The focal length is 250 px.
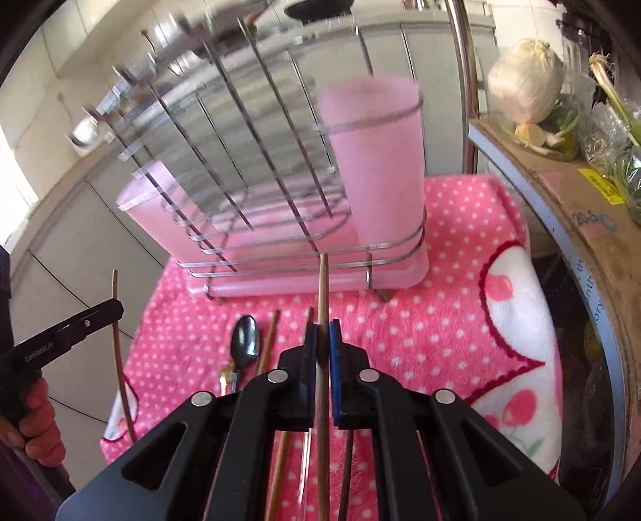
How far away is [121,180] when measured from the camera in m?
0.732

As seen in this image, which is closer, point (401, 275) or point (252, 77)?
point (401, 275)

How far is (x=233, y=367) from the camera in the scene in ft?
0.722

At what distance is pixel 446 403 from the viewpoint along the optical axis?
0.200 feet

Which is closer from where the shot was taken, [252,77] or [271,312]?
[271,312]

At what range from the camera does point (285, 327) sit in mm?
236

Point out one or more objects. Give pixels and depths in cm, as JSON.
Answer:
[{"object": "dark metal spoon", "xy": [246, 341], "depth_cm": 22.7}, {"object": "pink polka-dot towel", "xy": [420, 329], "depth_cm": 19.3}, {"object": "rack", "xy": [281, 224], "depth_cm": 26.9}]

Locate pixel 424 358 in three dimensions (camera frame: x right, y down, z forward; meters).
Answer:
(0.082, 0.075, 0.175)

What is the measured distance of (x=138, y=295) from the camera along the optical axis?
79.6 cm

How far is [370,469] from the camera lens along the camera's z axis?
13.4cm

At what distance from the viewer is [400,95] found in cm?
9.7

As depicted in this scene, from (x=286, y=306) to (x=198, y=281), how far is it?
11.3cm

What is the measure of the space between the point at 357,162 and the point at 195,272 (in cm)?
22.4

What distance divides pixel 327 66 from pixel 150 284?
43.15 inches

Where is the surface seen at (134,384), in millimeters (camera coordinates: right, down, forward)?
(-256, 164, 233)

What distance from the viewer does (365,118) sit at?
104 mm

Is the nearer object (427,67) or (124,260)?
(427,67)

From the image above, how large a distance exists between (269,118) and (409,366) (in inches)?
37.14
